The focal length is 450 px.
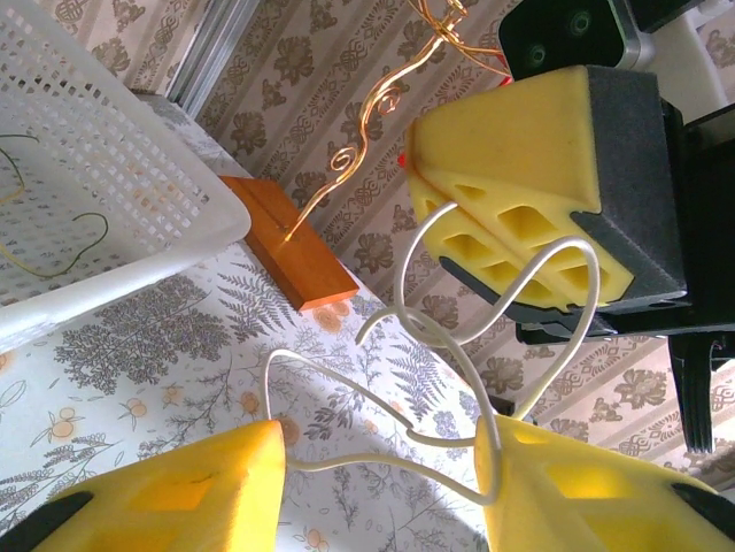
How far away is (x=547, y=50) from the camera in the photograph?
0.160 metres

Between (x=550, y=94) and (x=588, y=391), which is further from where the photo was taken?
(x=588, y=391)

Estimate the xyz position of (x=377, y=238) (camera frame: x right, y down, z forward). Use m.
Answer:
(0.009, -0.060, 0.706)

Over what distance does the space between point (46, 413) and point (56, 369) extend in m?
0.033

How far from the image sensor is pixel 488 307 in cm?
67.6

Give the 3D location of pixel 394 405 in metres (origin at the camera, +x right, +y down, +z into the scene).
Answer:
(0.026, 0.147, 0.511)

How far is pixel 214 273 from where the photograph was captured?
46.8cm

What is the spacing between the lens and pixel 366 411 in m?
0.473

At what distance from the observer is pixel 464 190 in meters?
0.099

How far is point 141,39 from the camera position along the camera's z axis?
59.5cm

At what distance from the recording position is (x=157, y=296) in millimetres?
399

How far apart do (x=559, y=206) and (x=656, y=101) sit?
4.6 centimetres

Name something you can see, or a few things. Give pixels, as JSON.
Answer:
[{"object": "white cable", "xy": [397, 282]}, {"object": "whitish cable", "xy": [459, 357]}]

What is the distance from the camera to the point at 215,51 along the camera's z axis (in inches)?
26.77

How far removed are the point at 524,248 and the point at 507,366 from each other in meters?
0.630

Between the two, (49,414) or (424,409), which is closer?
(49,414)

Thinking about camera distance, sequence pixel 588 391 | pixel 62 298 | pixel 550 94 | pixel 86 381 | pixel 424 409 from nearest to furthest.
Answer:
pixel 550 94
pixel 62 298
pixel 86 381
pixel 424 409
pixel 588 391

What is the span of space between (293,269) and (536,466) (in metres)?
0.484
